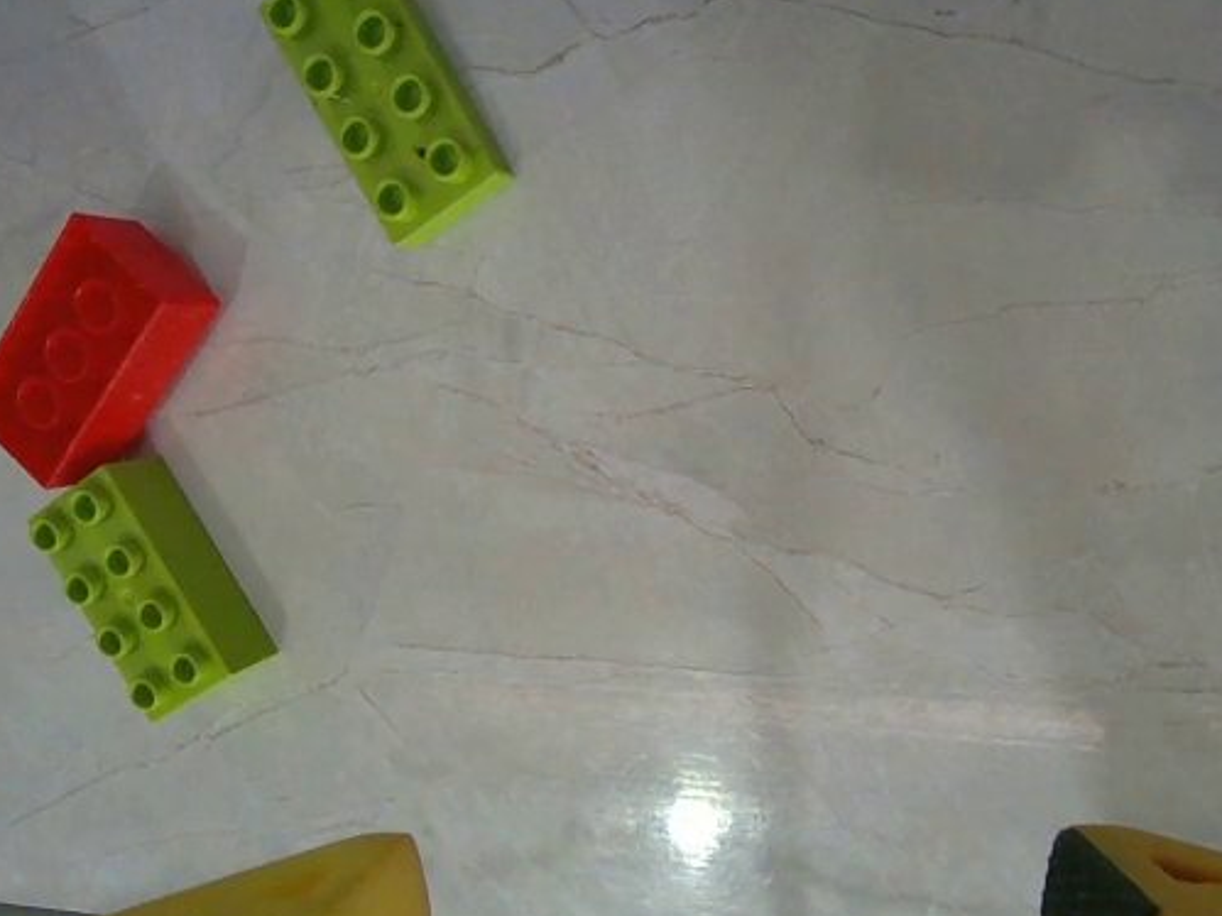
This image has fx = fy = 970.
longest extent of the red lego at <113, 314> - 7 centimeters
